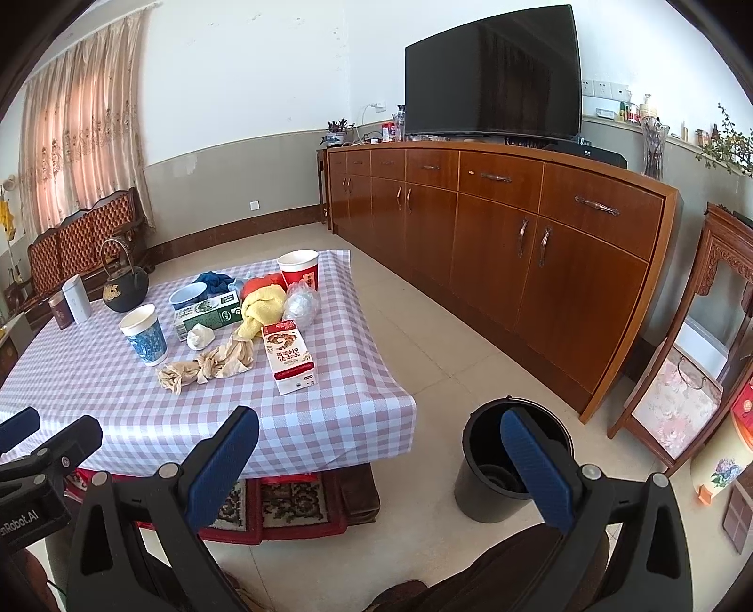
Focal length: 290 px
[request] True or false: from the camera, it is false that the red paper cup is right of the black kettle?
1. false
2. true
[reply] 1
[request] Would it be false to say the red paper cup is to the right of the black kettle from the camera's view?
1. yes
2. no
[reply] 2
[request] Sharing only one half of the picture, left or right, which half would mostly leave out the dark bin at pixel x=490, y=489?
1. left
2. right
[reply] 1
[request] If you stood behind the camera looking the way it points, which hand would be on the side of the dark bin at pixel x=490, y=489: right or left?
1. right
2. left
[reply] 1
